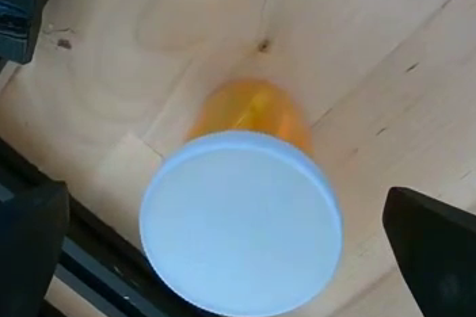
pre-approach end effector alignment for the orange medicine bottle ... Right 10 millimeters, then up 12 millimeters
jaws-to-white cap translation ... Right 2 millimeters, then down 2 millimeters, then back 14 millimeters
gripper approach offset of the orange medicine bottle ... 35 millimeters
